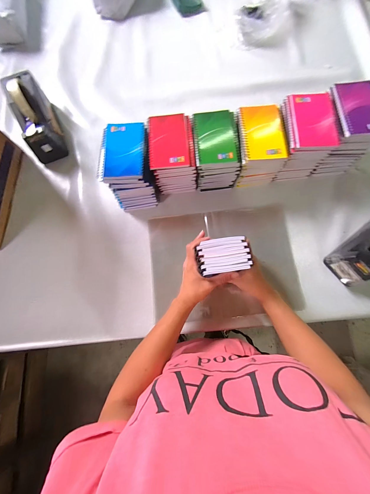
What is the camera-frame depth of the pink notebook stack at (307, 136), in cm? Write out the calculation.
Edge pixels: (312, 93), (305, 178)
Actual size across the view ≈ 19.8 cm
Size in the image = √((312 − 305)² + (178 − 93)²) = 85 px
Focal length ≈ 210 px
Distance from the camera = focal length × actual size ÷ size in the image = 210 × 19.8 ÷ 85 = 48.9 cm
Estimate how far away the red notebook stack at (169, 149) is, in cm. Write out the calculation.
Edge pixels: (168, 115), (175, 193)
Actual size across the view ≈ 19.1 cm
Size in the image = √((175 − 168)² + (193 − 115)²) = 78 px
Distance from the camera = focal length × actual size ÷ size in the image = 210 × 19.1 ÷ 78 = 51.4 cm
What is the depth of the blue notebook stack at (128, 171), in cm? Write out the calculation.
Edge pixels: (115, 123), (134, 210)
Actual size across the view ≈ 20.7 cm
Size in the image = √((134 − 115)² + (210 − 123)²) = 89 px
Distance from the camera = focal length × actual size ÷ size in the image = 210 × 20.7 ÷ 89 = 48.8 cm
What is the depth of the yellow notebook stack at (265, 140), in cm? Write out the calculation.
Edge pixels: (264, 105), (261, 184)
Actual size across the view ≈ 18.6 cm
Size in the image = √((264 − 261)² + (184 − 105)²) = 79 px
Distance from the camera = focal length × actual size ÷ size in the image = 210 × 18.6 ÷ 79 = 49.4 cm
